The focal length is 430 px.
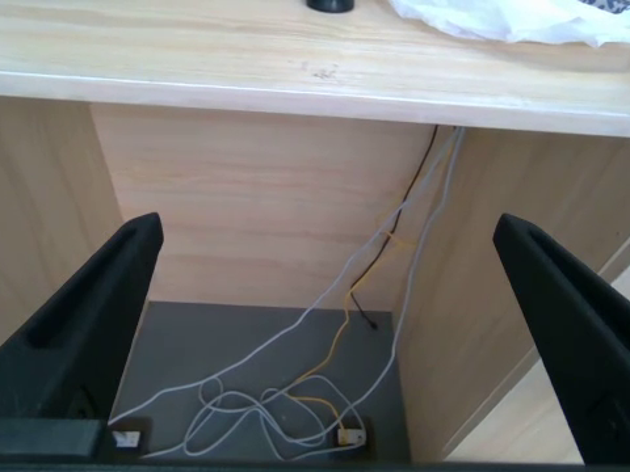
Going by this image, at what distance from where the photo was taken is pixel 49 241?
29.40 inches

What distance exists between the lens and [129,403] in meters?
1.088

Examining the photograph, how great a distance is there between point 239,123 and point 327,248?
404 mm

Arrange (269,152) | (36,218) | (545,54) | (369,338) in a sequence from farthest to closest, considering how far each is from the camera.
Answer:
(369,338) > (269,152) > (36,218) > (545,54)

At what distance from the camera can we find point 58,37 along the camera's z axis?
358 mm

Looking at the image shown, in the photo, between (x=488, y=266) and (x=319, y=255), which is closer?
(x=488, y=266)

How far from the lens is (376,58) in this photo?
376 mm

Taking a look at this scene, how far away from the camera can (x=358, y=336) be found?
1262 mm

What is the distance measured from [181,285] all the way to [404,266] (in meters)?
0.627

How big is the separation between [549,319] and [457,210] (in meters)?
0.814

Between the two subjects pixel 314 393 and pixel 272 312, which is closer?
pixel 314 393

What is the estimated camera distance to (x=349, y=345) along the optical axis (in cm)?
124.1

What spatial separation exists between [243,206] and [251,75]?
0.722 metres

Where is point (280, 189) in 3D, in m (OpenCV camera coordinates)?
(-0.079, -0.107, 1.007)

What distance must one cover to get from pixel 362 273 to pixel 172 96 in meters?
0.941

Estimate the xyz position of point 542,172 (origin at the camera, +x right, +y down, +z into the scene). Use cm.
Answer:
(31.8, -8.9, 62.6)

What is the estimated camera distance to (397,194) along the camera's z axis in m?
1.017

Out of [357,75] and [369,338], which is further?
[369,338]

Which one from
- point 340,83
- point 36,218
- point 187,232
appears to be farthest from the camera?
point 187,232

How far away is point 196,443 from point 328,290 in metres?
0.518

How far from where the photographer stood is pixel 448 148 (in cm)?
88.9

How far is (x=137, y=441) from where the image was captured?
1033 mm

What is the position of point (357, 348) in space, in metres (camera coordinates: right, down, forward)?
(0.120, 0.316, 1.237)
